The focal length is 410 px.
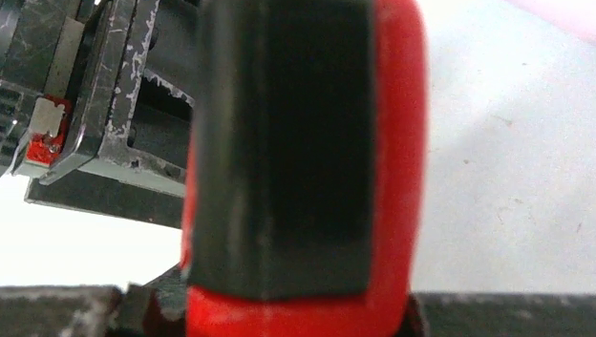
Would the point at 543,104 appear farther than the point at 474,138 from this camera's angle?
Yes

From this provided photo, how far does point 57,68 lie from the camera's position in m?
0.116

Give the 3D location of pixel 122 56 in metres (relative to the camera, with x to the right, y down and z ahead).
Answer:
(-0.043, -0.027, 0.098)

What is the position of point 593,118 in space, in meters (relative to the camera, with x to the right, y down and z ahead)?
(0.299, -0.050, 0.431)

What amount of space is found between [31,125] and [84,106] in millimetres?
25

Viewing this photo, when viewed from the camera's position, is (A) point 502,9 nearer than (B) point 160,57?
No

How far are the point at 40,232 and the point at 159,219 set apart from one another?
0.609 feet

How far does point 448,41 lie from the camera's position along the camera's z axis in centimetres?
47.8

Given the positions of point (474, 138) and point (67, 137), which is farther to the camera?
point (474, 138)

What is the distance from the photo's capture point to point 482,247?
34.7 centimetres

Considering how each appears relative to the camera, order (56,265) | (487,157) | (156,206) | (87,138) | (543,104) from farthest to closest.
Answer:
(543,104)
(487,157)
(56,265)
(156,206)
(87,138)

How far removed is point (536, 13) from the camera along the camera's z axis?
51.7cm

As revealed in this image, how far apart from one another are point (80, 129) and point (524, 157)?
15.95 inches

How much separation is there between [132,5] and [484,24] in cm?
49.4

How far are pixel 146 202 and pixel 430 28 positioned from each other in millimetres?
410

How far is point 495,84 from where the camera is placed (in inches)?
17.63

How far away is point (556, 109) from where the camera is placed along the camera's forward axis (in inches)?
17.12

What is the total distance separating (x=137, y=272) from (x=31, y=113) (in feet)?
0.761

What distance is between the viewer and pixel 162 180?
110 millimetres

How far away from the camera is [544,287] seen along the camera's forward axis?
1.091 ft

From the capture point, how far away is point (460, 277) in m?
0.332

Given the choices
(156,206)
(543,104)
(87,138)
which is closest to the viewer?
(87,138)

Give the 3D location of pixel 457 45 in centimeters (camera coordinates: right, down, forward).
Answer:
(17.9, -14.0, 47.5)
